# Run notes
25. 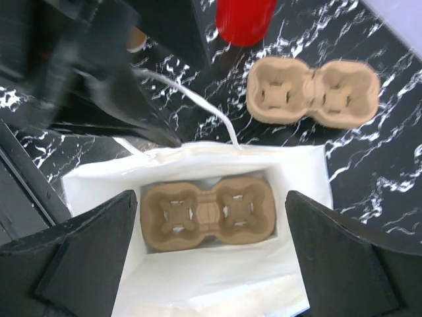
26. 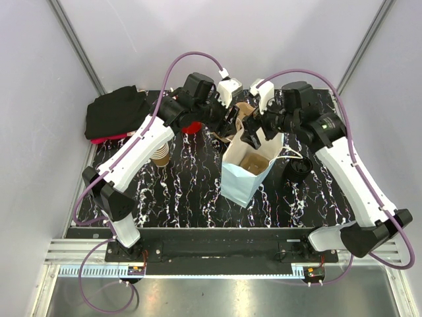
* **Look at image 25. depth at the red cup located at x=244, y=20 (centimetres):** 43.4
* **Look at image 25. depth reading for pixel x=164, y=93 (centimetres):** 48.9
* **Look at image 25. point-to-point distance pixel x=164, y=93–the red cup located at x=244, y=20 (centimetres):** 19.1
